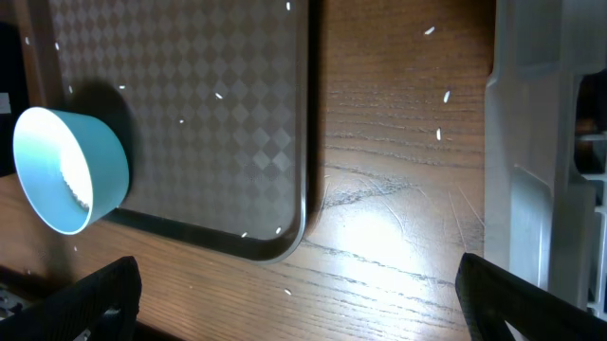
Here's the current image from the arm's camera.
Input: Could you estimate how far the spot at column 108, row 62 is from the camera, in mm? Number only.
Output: 285
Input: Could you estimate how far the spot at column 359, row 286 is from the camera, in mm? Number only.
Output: 230
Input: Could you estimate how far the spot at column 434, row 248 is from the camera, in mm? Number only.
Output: 201
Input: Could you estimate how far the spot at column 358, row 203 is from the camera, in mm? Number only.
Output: 217
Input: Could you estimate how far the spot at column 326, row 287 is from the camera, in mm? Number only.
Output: 242
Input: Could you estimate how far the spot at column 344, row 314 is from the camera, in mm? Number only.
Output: 240
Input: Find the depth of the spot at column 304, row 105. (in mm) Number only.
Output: 210
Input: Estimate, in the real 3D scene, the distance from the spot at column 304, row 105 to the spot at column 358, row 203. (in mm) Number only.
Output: 78
